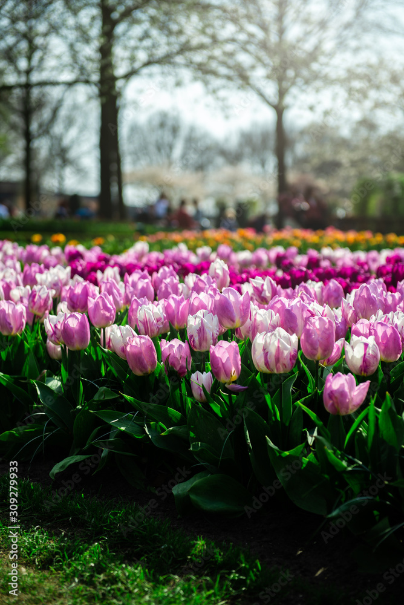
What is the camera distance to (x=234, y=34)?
15641mm

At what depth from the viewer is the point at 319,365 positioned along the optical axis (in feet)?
7.93

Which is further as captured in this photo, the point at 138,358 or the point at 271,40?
the point at 271,40

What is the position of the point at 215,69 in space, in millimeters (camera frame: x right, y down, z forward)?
(374, -6714, 15742)

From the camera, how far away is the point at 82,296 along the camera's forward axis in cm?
313

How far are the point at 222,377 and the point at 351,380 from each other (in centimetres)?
52

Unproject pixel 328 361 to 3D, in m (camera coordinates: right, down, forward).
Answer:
(0.54, 0.25, 2.35)

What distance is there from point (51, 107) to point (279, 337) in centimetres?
3684

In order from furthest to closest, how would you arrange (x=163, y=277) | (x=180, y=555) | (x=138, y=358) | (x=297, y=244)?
1. (x=297, y=244)
2. (x=163, y=277)
3. (x=138, y=358)
4. (x=180, y=555)

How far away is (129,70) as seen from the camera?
15.5m

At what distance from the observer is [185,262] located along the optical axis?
514 cm

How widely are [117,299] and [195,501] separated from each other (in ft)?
4.77

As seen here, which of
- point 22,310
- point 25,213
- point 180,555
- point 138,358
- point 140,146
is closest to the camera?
point 180,555

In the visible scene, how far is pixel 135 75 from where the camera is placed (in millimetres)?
15766

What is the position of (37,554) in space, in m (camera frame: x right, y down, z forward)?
(-0.62, 0.95, 2.06)

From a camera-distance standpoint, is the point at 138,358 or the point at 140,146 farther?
the point at 140,146

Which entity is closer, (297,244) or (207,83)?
(297,244)

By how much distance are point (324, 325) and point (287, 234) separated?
843 cm

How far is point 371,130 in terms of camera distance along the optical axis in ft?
100

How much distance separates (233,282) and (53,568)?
243 centimetres

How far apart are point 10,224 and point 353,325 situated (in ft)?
40.7

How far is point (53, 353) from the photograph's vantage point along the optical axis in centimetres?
300

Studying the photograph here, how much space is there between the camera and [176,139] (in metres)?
54.7
